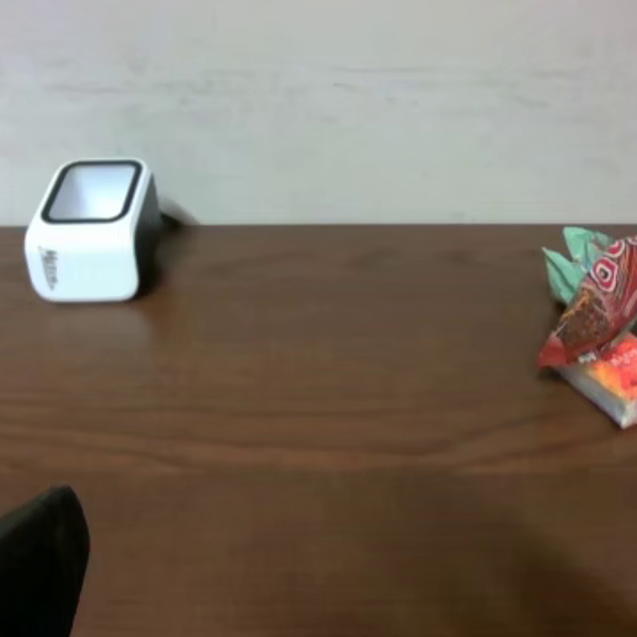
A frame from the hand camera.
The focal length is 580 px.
> Q: lateral offset of the orange-red snack wrapper located at <600, 314> from the end effector's fingertips. [metres]
right: 0.153 meters
> How much does the wrist need to advance for the fingertips to be even with the orange-red snack wrapper located at <600, 314>? [metres]
about 0.262 meters
